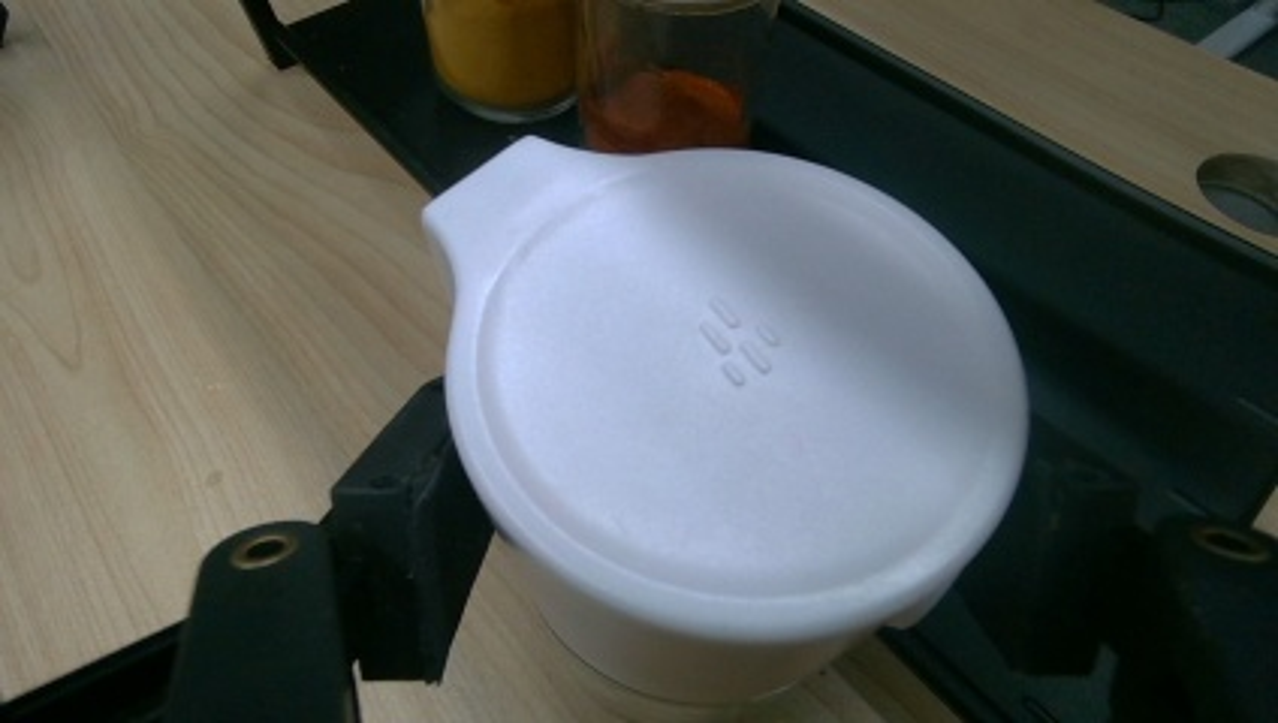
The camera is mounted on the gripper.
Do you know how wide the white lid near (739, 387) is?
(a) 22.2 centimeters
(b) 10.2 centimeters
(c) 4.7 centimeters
c
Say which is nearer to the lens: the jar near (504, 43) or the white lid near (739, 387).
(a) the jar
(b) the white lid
b
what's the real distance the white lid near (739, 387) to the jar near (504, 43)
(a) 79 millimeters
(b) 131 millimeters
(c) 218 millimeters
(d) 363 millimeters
c
